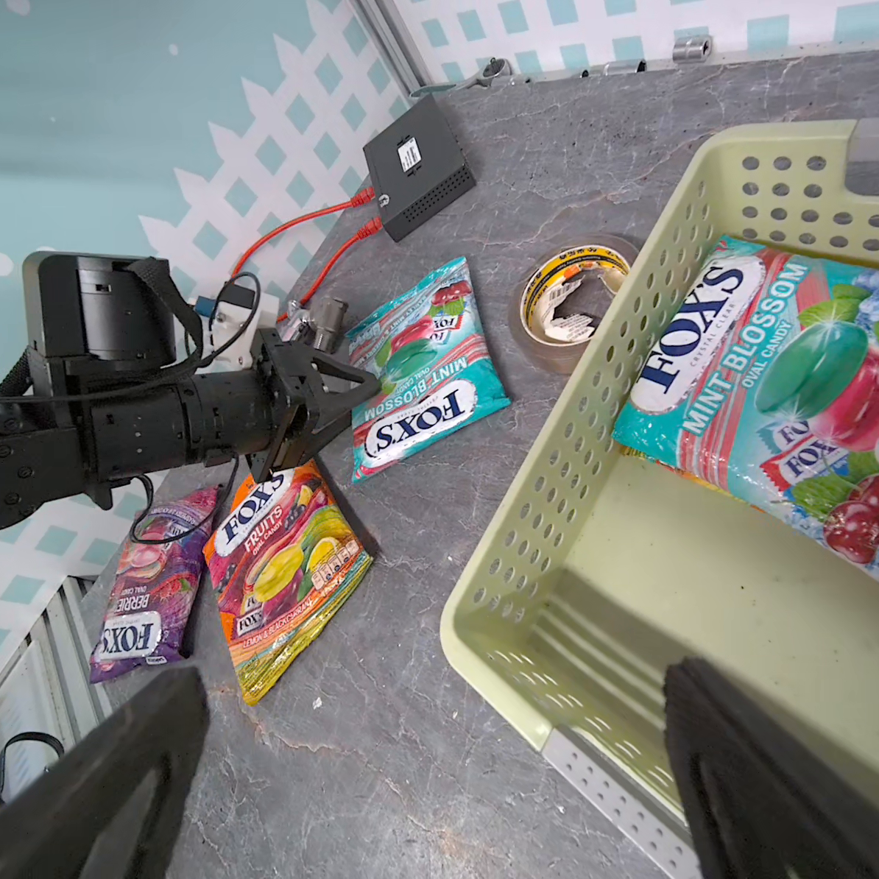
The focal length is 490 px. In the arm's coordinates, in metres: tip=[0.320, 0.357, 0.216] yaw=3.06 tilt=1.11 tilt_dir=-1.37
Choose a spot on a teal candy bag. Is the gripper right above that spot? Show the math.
Teal candy bag: at (420, 343)
Where the gripper would land: (600, 738)
Error right in the image ≈ -0.111 m
Error up in the image ≈ 0.266 m
Image right, in the arm's axes = (cos(yaw), sin(yaw)) = (cos(3.06), sin(3.06)) = (-0.997, 0.082)
Image up, in the arm's axes = (-sin(yaw), cos(yaw)) = (-0.082, -0.997)
Move = error right × image right + error up × image up = -0.111 × (-0.997, 0.082) + 0.266 × (-0.082, -0.997) = (0.089, -0.274) m
Target = tip + move = (0.320, 0.357) + (0.089, -0.274) = (0.409, 0.083) m
Length of the move = √(0.089² + (-0.274)²) = 0.288 m
Lined up (within 0.02 m)? 0.288 ≥ 0.02, so no
